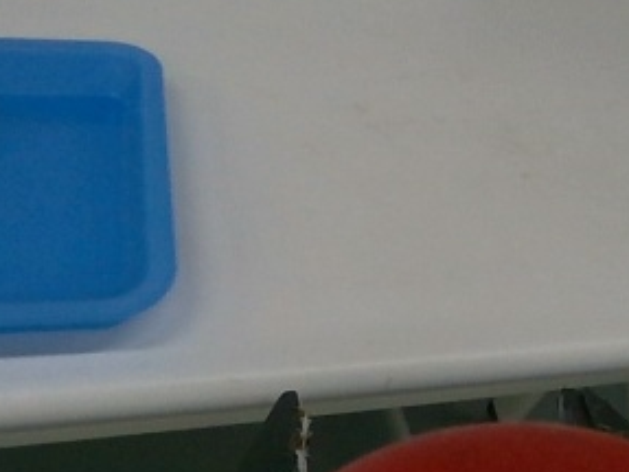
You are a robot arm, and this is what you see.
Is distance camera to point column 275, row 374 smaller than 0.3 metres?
No
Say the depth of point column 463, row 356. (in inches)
Approximately 18.1 inches.
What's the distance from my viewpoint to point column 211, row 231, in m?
I'd say 0.508 metres.
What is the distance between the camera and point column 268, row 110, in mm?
Maybe 614 millimetres.
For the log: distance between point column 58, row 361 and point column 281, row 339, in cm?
~10.8 centimetres
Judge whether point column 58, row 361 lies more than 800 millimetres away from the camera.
No
